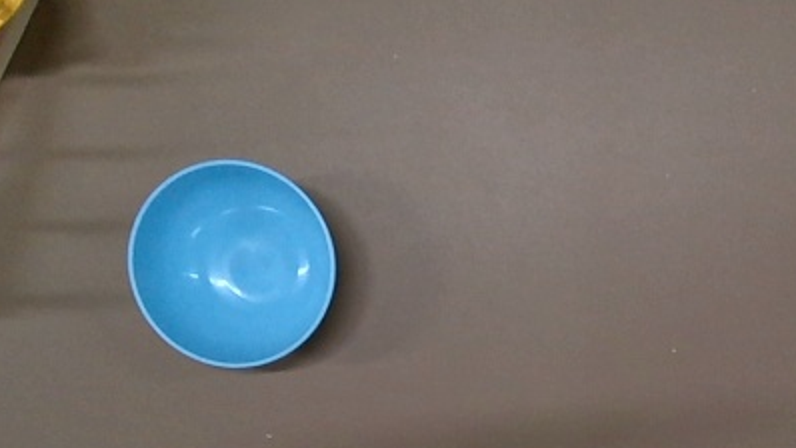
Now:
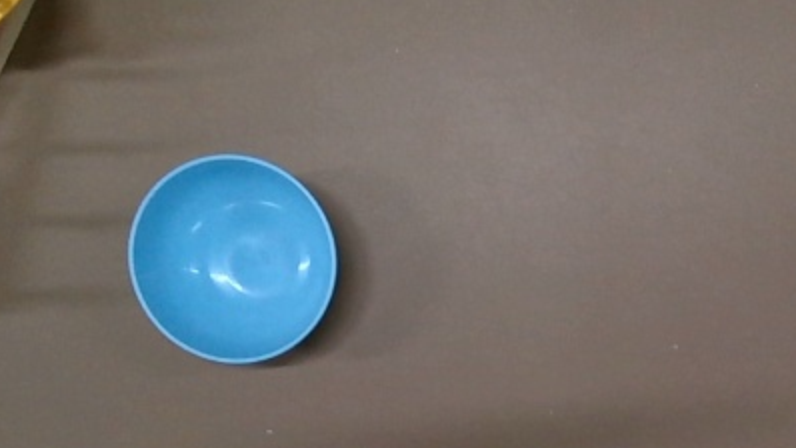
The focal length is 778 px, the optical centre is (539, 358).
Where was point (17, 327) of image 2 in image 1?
[16, 331]
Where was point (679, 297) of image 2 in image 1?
[677, 300]
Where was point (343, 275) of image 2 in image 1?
[341, 279]
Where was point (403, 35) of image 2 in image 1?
[401, 40]
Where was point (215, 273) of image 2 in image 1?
[214, 277]
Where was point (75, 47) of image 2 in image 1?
[75, 53]
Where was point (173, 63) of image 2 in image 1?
[172, 68]
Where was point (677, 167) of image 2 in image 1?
[674, 171]
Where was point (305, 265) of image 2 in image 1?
[304, 269]
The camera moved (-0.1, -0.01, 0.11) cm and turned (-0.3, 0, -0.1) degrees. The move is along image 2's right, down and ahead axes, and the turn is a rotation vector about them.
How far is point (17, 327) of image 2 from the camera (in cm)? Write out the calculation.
Same point in image 1: (16, 331)
Lens distortion: small
Corrected for the turn = (16, 331) rotated by (0.3, 0, 0.1) degrees = (16, 326)
Disparity in x = 16 - 17 = -1 px, too small to triangulate
Depth ≈ 54.9 cm
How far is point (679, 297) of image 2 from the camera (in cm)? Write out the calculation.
Same point in image 1: (677, 300)
Lens distortion: small
Corrected for the turn = (677, 300) rotated by (0.3, 0, 0.1) degrees = (677, 296)
Disparity in x = 677 - 679 = -2 px, too small to triangulate
Depth ≈ 55.4 cm
